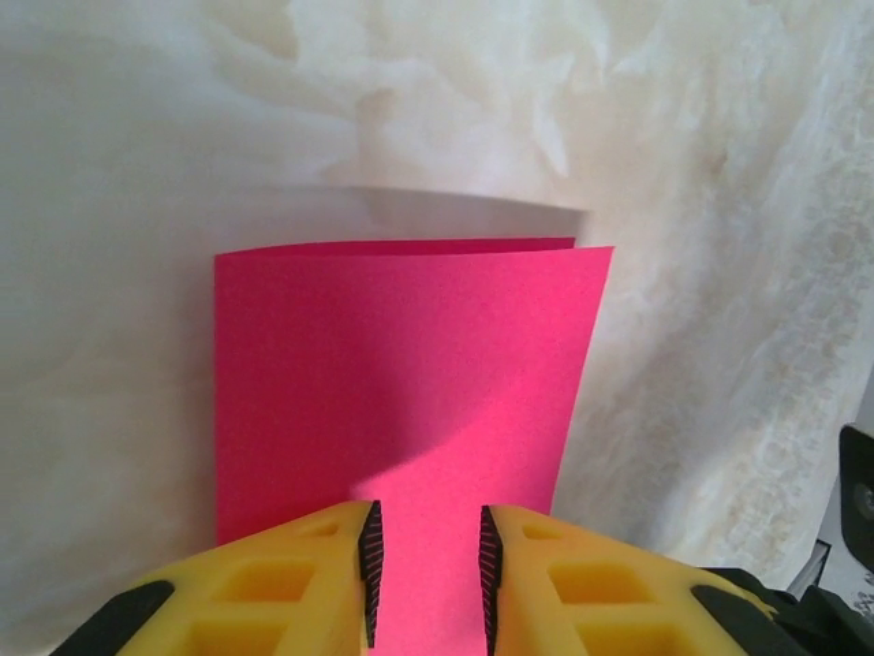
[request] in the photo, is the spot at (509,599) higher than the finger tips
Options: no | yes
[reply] no
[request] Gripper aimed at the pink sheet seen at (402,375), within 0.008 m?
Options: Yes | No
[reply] No
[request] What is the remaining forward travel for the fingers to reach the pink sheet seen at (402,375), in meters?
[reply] 0.021 m.
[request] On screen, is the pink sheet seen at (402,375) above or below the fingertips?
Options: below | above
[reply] above
